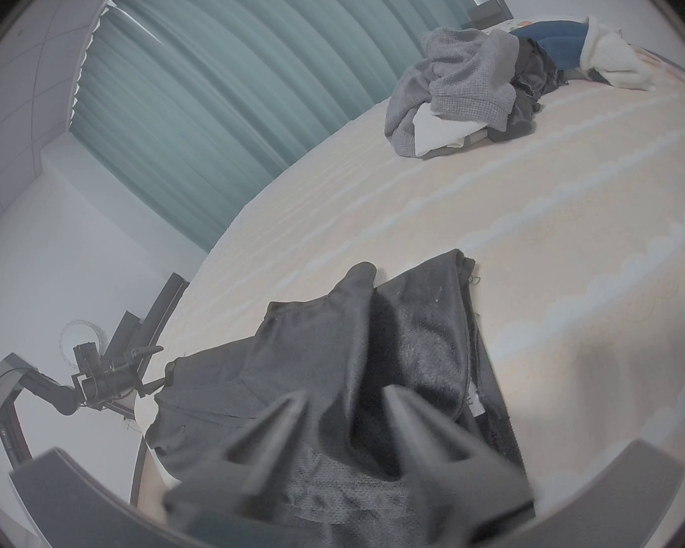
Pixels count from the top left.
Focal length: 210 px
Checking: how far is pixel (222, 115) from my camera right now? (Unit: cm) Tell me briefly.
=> Looks like 118.2 centimeters.
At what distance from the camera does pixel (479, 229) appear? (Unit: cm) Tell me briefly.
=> Its depth is about 14.1 centimeters.
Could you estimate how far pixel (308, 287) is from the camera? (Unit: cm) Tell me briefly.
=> Maybe 23.3 centimeters.
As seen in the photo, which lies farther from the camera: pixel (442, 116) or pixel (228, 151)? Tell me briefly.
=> It's pixel (228, 151).
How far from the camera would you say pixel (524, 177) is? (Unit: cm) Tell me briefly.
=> That's 13.7 centimeters.
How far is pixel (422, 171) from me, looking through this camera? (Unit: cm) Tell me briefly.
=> That's 23.8 centimeters.
